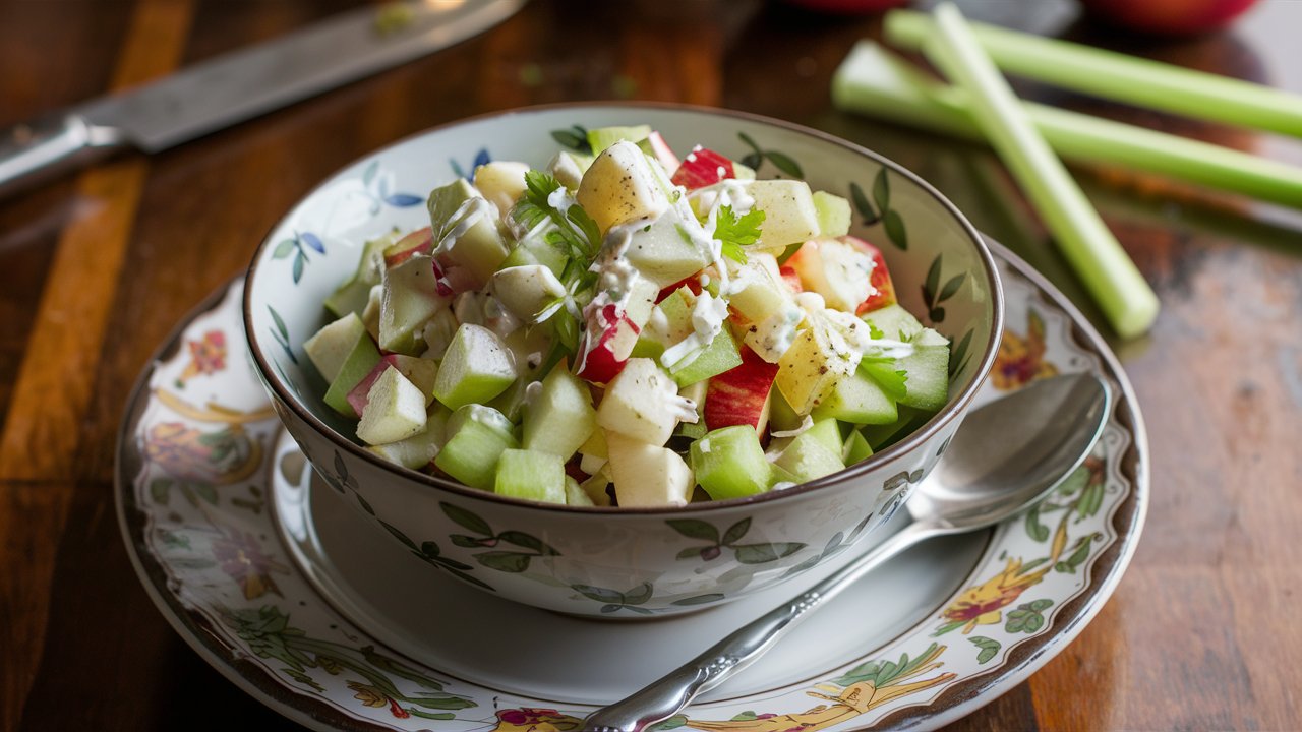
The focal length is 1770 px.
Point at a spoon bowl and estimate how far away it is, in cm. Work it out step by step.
Location: (1012, 452)
Edges: (915, 520), (1106, 387)
Span in pixels = √((1106 - 915)² + (520 - 387)²) = 233 px
Real span ≈ 5.4 cm
Depth = focal length × real span / span in pixels = 1770 × 5.4 / 233 = 41.0 cm
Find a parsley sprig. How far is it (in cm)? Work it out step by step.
Location: (571, 246)
Edges: (547, 174), (576, 349)
Span in pixels = √((576 - 547)² + (349 - 174)²) = 177 px
Real span ≈ 3.8 cm
Depth = focal length × real span / span in pixels = 1770 × 3.8 / 177 = 38.0 cm
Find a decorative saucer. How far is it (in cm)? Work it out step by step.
Location: (554, 666)
Edges: (133, 556), (1117, 580)
Span in pixels = √((1117 - 133)² + (580 - 556)²) = 984 px
Real span ≈ 21.1 cm
Depth = focal length × real span / span in pixels = 1770 × 21.1 / 984 = 38.0 cm
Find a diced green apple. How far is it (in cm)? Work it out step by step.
Location: (466, 231)
Edges: (446, 185), (487, 281)
Span in pixels = √((487 - 446)² + (281 - 185)²) = 104 px
Real span ≈ 2.2 cm
Depth = focal length × real span / span in pixels = 1770 × 2.2 / 104 = 37.4 cm
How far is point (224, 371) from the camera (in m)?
0.448
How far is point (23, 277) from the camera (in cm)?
53.1
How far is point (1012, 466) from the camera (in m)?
0.411
